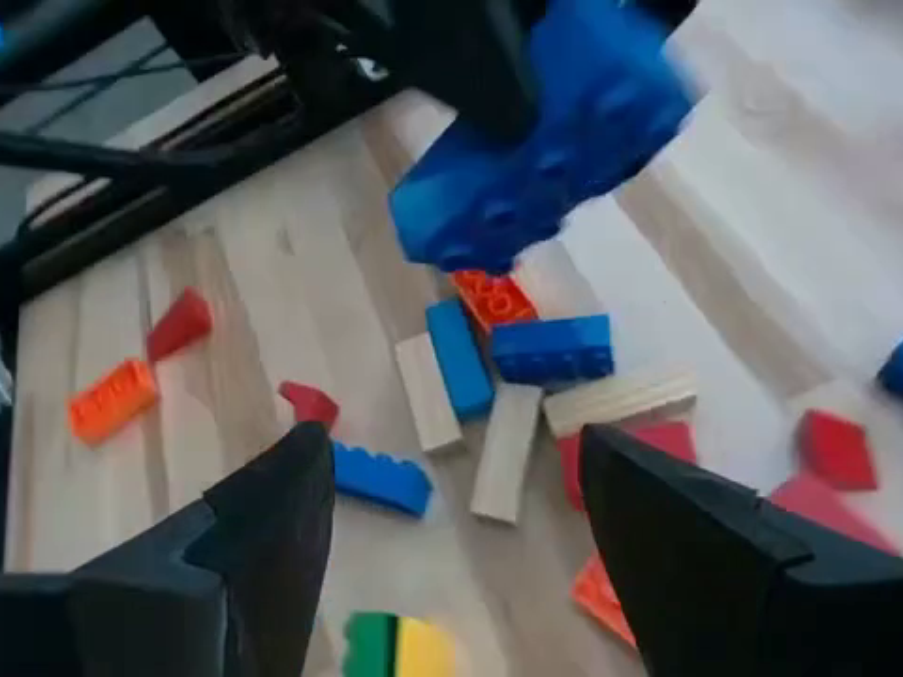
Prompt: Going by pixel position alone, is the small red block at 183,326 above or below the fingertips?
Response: The small red block at 183,326 appears above the fingertips in the image.

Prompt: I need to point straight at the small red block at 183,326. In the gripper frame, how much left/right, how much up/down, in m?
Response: To line the gripper up with the small red block at 183,326 in its own frame, it should move 0.185 meters to the left and 0.099 meters down.

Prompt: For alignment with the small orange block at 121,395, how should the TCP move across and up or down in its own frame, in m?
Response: Move the gripper 0.224 meters to the left and 0.141 meters down.

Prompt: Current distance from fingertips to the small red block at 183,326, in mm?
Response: Approximately 414 millimeters.

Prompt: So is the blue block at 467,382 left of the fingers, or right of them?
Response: Confirmed: right.

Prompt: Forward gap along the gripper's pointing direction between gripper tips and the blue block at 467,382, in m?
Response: 0.233 meters forward.

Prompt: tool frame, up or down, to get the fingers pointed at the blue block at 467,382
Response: In the gripper's frame, the vertical direction toward the blue block at 467,382 is down.

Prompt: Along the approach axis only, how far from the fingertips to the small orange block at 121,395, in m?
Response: Still 0.318 meters.

